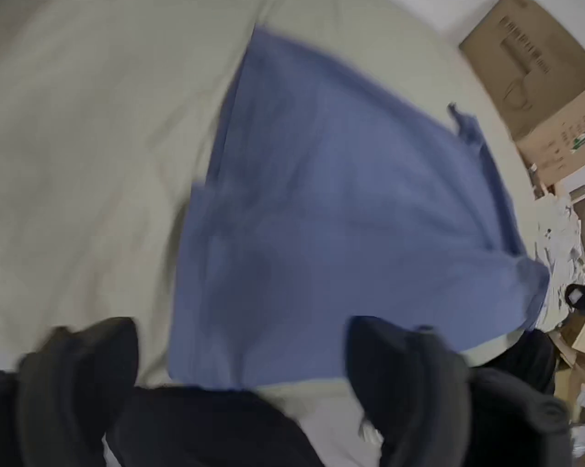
- So how far is pixel x=121, y=73 from the point located at x=326, y=210? In millimetres, please. Roughly is fine. Tell me briefly.
- About 216 mm apart.
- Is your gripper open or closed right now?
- My gripper is open.
- For pixel x=428, y=156 and pixel x=236, y=119, whose distance to the camera is larger? Tell me briefly.
- Pixel x=428, y=156, I'd say.
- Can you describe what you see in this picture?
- A piece of blue fabric lies partly folded on a pale, cloth-like surface in front of dark gripper fingers, with a cardboard box and some clutter at the right.
- Report the depth value at the point located at x=326, y=210. In millimetres, please. Roughly is fine. Answer in a sentence.
- I'd say 219 mm.
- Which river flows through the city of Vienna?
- The Danube
- Can you tell how far pixel x=184, y=220 is from the camera? In millimetres, please. Roughly is fine. Answer in a sentence.
- It's roughly 163 mm from the lens.
